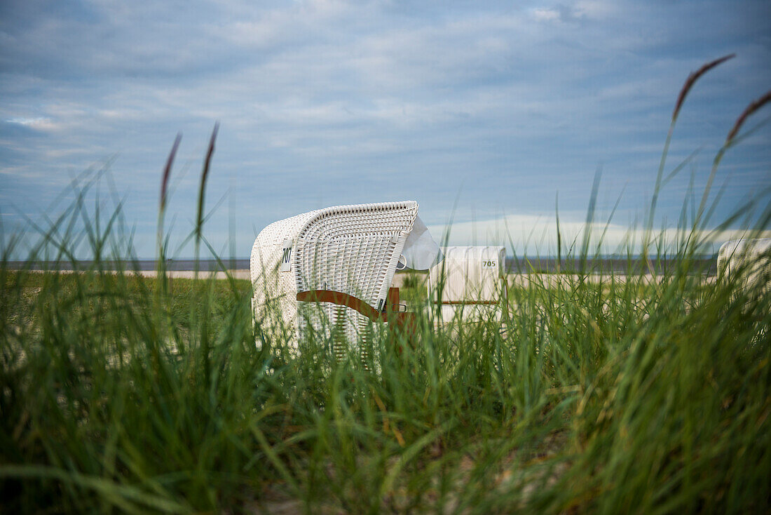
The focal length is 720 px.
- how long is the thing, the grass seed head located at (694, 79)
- 0.2 m
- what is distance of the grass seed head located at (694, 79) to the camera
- 1.4 m
